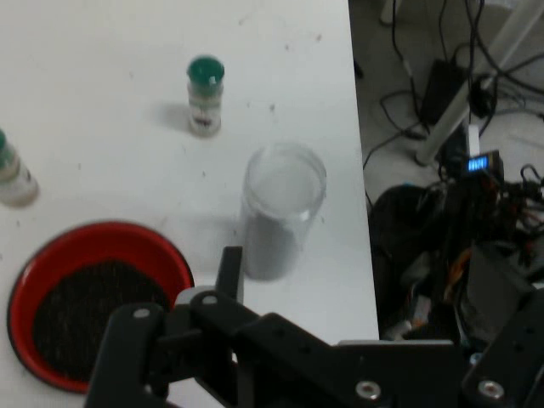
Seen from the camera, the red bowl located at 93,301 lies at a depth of 48.1 centimeters.
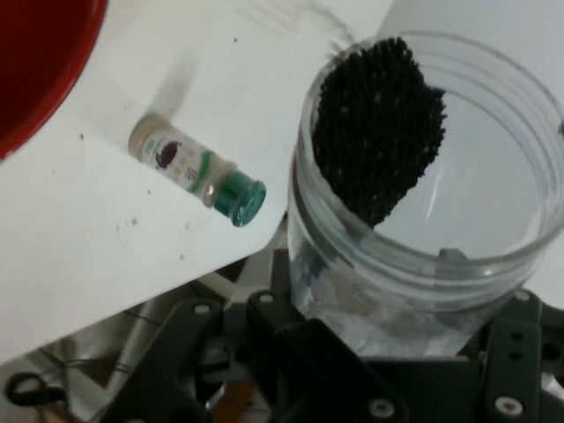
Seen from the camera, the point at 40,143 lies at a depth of 32.0 centimeters.
